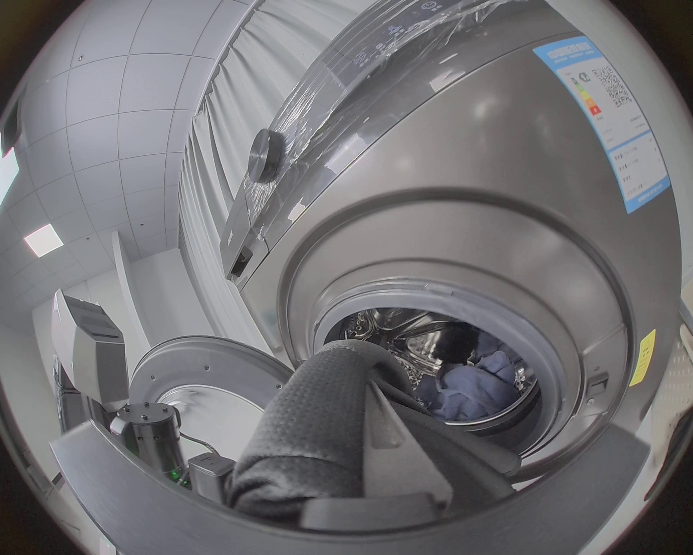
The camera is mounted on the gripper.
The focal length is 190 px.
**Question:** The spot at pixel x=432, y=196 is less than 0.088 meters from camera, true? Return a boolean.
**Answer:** False

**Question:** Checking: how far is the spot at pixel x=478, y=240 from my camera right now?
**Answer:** About 10.8 centimeters.

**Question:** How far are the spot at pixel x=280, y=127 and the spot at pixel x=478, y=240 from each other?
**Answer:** About 21.7 centimeters.

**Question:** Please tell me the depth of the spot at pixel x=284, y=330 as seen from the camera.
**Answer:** About 31.5 centimeters.

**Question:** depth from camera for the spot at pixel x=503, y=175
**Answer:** About 8.2 centimeters.

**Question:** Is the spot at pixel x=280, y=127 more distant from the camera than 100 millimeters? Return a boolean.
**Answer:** True

